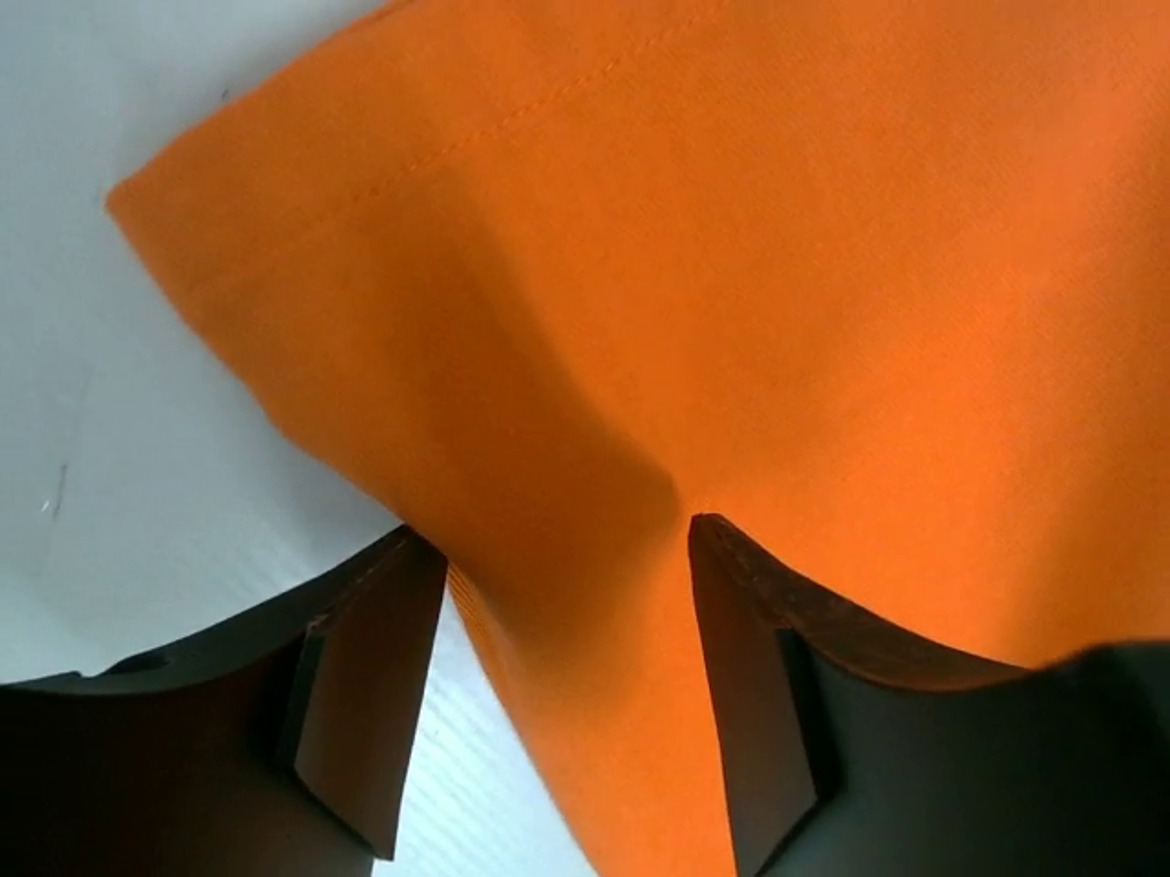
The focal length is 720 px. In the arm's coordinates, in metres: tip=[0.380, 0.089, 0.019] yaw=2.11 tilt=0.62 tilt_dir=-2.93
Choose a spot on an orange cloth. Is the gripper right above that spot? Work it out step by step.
Orange cloth: pixel (587, 274)
Spot straight below the gripper: (562, 526)
Offset right in the image ≈ 0.006 m
Offset up in the image ≈ 0.051 m
Image right, in the arm's axes = (cos(yaw), sin(yaw)) = (cos(2.11), sin(2.11)) = (-0.513, 0.858)
Image up, in the arm's axes = (-sin(yaw), cos(yaw)) = (-0.858, -0.513)
Move = offset right × image right + offset up × image up = 0.006 × (-0.513, 0.858) + 0.051 × (-0.858, -0.513) = (-0.047, -0.021) m
Goal = tip + move = (0.380, 0.089) + (-0.047, -0.021) = (0.333, 0.068) m
Distance to move = √((-0.047)² + (-0.021)²) = 0.051 m
Lined up (within 0.02 m)? 0.051 ≥ 0.02, so no
